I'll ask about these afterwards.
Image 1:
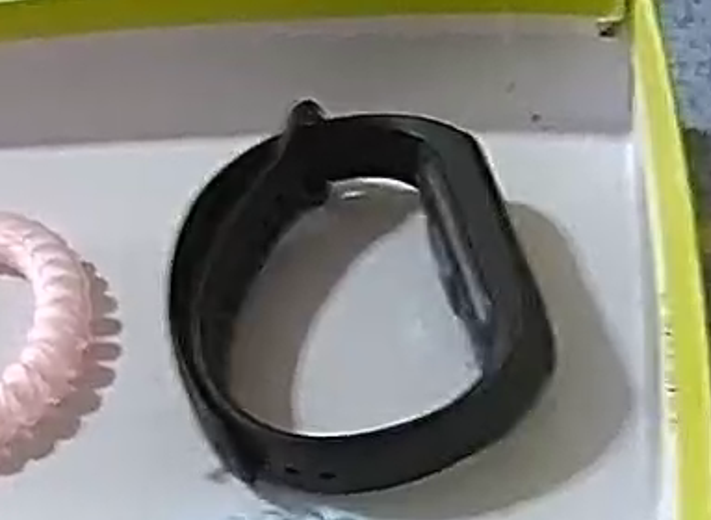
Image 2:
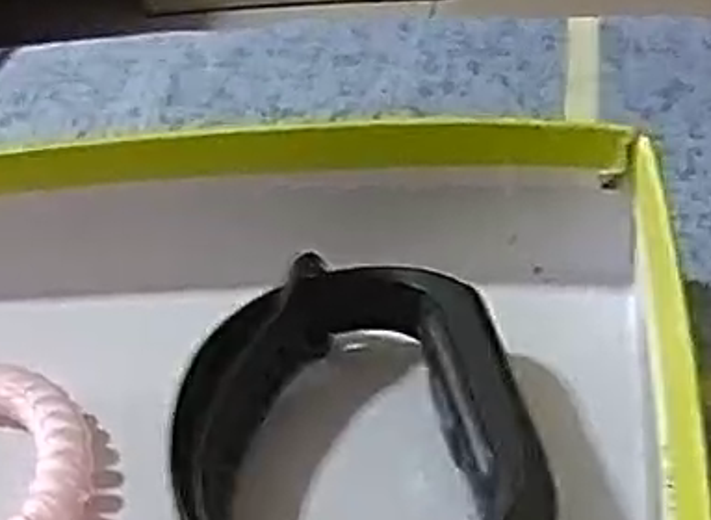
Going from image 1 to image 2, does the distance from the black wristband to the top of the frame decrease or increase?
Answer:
increase
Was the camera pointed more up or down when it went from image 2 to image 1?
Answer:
down
